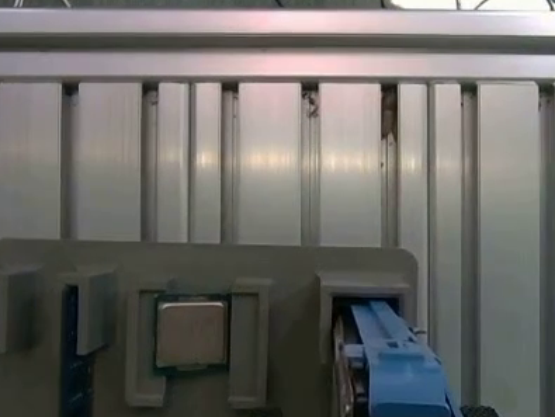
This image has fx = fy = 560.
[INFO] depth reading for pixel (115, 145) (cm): 29
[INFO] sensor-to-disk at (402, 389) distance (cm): 12
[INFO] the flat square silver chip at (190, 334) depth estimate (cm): 26
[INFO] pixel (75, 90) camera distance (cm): 30
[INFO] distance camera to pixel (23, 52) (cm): 29
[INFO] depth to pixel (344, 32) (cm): 28
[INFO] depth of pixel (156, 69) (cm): 29
